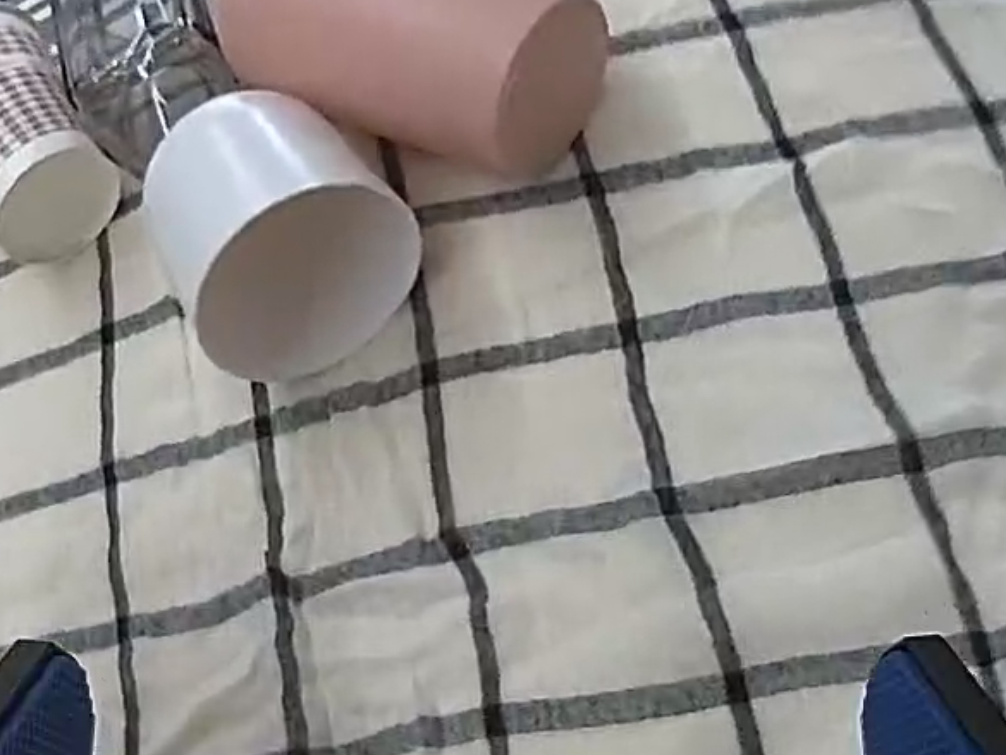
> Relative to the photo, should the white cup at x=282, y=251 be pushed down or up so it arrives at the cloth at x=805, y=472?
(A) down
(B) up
A
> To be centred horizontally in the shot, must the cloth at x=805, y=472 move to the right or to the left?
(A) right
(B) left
B
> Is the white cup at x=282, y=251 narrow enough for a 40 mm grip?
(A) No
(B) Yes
A
